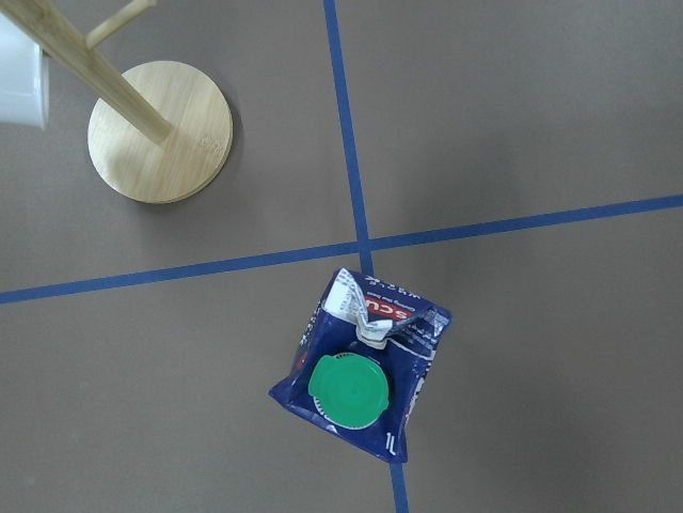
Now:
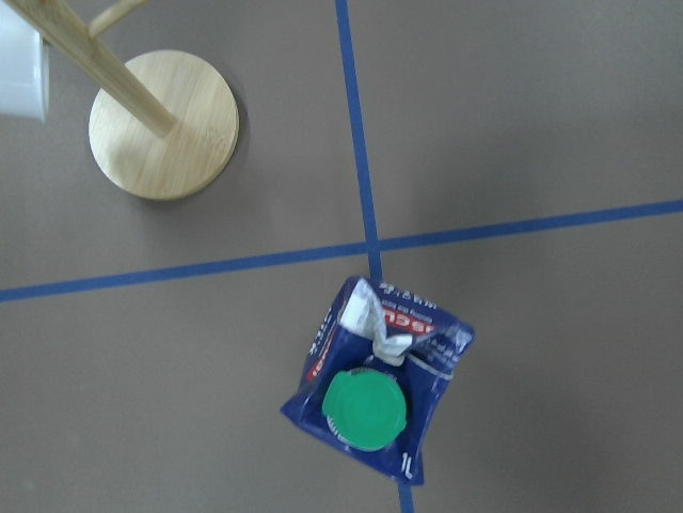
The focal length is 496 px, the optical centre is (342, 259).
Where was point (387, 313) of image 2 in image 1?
[372, 302]
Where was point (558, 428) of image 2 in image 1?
[547, 419]
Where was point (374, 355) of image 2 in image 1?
[357, 340]
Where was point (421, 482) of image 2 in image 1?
[404, 459]
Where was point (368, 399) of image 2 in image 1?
[352, 380]
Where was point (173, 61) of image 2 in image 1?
[169, 70]
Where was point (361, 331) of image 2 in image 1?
[344, 316]
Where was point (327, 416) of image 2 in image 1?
[313, 397]
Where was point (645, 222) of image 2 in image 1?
[626, 219]
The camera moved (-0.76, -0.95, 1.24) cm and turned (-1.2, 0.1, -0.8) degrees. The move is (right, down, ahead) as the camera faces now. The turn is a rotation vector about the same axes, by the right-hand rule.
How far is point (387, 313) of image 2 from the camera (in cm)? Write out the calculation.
Same point in image 1: (372, 302)
Lens distortion: small
With the camera's turn undone = (372, 302) rotated by (1.2, -0.1, 0.8) degrees = (371, 292)
Parallax in y = 292 - 313 = -21 px
Pixels from centre = 292 - 259 = 33 px
Depth = (focal length × move down - pixels from centre × move ahead) / parallax = (496 × (-0.95) - 33 × 1.24) / (-21) = (-471.2 - 40.92) / (-21) = -512.12 / (-21) = 24.4 cm
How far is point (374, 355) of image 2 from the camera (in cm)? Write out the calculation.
Same point in image 1: (357, 340)
Lens distortion: small
With the camera's turn undone = (357, 340) rotated by (1.2, -0.1, 0.8) degrees = (355, 330)
Parallax in y = 330 - 355 = -25 px
Pixels from centre = 330 - 259 = 71 px
Depth = (focal length × move down - pixels from centre × move ahead) / parallax = (496 × (-0.95) - 71 × 1.24) / (-25) = (-471.2 - 88.04) / (-25) = -559.24 / (-25) = 22.4 cm
